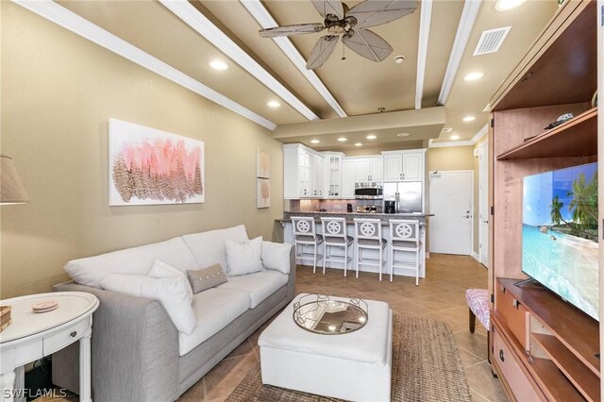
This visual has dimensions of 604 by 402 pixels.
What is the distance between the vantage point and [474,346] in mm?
2457

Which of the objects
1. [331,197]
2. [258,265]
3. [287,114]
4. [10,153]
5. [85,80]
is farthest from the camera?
[331,197]

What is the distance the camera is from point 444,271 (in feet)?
16.5

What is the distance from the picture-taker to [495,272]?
204cm

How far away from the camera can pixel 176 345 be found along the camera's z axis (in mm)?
1735

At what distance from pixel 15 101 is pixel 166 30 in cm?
115

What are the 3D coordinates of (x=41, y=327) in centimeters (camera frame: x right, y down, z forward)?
(-123, 60, 130)

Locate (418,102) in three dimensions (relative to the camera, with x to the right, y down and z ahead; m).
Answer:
(1.69, -1.43, 3.98)

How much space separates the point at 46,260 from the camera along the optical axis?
1.94 meters

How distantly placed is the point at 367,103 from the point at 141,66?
330cm

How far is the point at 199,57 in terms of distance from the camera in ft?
8.61

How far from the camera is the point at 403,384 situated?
1.94 m

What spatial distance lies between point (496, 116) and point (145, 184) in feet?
9.96

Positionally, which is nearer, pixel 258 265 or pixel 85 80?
pixel 85 80

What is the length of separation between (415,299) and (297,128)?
331cm

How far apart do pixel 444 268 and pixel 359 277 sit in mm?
1820

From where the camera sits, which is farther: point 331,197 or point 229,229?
point 331,197

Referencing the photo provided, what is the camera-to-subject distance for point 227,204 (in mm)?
3885

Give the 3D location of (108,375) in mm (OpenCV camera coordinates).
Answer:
(-1174, 1054, 1664)

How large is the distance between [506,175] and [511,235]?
437 mm

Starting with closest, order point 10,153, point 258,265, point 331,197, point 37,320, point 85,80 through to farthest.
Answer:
point 37,320, point 10,153, point 85,80, point 258,265, point 331,197

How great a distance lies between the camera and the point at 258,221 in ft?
15.2

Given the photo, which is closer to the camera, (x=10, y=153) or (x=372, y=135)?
(x=10, y=153)
